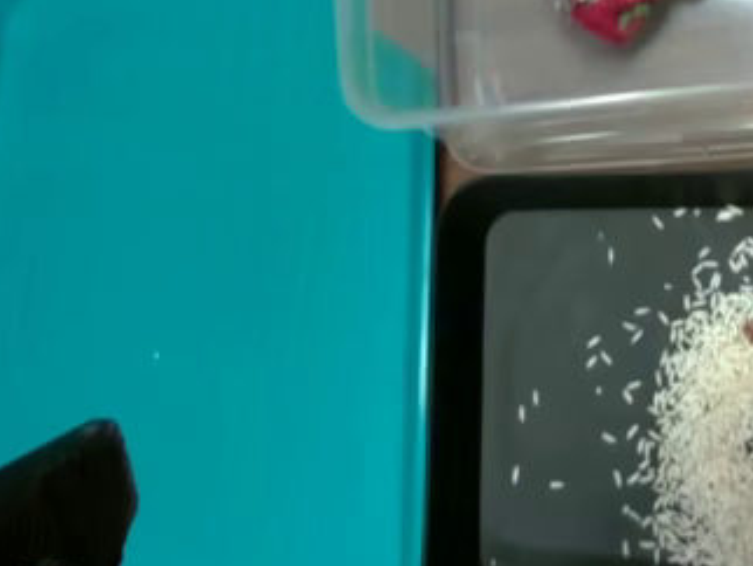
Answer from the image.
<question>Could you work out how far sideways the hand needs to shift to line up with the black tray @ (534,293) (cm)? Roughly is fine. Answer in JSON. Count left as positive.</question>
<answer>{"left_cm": -2}</answer>
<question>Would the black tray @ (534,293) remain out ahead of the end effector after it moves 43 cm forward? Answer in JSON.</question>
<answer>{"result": false}</answer>
